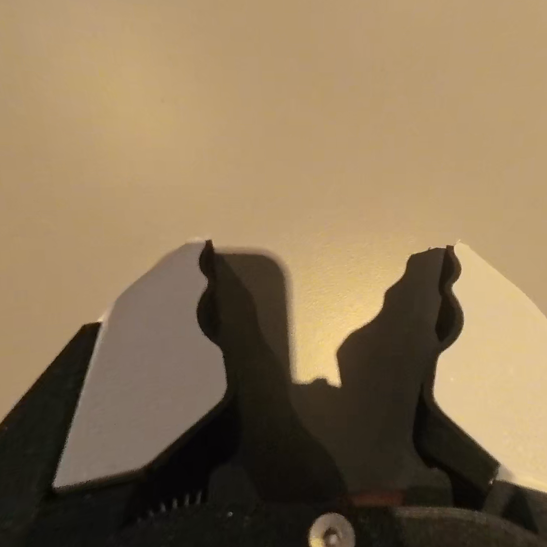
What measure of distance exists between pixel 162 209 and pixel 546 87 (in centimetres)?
16.5

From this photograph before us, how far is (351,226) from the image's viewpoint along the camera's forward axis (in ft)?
0.479

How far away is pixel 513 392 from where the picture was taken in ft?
0.217

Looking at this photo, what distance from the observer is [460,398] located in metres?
0.067

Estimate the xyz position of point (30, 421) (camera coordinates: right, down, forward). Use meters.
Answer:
(-0.039, 0.025, 0.073)

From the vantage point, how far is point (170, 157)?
15.6 cm

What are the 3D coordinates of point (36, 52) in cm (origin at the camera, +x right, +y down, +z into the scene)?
(-8.9, -8.7, 16.7)

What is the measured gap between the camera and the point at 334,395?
0.137 metres

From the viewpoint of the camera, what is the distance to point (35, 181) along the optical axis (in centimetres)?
15.8

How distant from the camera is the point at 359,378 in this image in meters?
0.137

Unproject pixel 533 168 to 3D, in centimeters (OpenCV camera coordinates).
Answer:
(10.7, -4.3, 14.3)

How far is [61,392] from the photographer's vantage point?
3.07 inches

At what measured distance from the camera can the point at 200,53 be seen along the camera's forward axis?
162 millimetres
